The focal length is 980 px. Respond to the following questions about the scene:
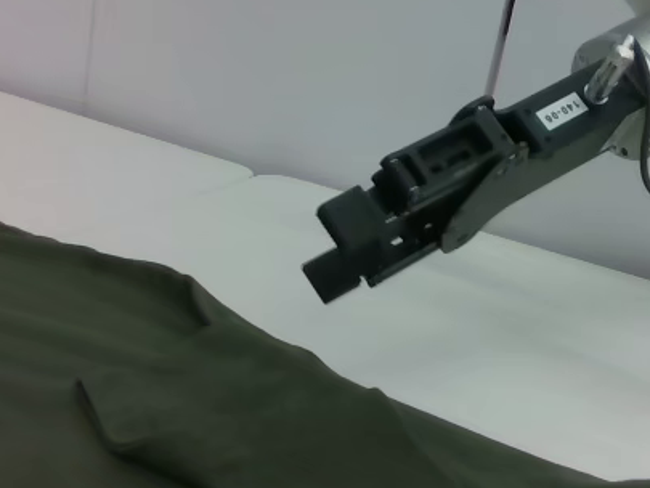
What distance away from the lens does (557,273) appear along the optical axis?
74.4 cm

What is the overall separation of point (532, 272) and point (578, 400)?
0.698ft

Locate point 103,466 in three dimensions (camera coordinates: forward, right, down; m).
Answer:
(0.385, -0.085, 0.086)

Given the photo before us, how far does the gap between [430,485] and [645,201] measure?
46.1 centimetres

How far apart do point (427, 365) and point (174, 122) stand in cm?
46.6

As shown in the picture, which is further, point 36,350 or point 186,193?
point 186,193

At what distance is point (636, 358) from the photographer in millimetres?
605

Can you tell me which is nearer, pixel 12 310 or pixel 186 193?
pixel 12 310

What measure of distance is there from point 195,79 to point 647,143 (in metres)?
0.53

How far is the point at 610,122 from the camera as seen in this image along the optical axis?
0.44 m

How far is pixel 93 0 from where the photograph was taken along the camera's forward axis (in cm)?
92.3

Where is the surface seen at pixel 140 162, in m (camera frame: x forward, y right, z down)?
(0.826, -0.154, -0.068)

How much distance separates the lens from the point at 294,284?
617 millimetres

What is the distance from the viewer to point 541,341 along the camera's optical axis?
604 mm

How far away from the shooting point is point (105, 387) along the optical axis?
16.95 inches

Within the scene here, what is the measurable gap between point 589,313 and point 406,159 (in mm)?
300

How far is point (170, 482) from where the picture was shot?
382mm

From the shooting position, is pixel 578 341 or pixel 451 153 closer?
pixel 451 153

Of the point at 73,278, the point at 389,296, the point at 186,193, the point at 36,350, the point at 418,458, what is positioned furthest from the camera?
the point at 186,193

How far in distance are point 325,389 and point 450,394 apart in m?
0.10

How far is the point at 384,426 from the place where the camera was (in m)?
0.42

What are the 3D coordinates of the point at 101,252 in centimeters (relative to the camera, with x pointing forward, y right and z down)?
(57.8, -13.0, 0.5)

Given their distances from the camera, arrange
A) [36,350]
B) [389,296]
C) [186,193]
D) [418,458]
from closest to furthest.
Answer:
1. [418,458]
2. [36,350]
3. [389,296]
4. [186,193]
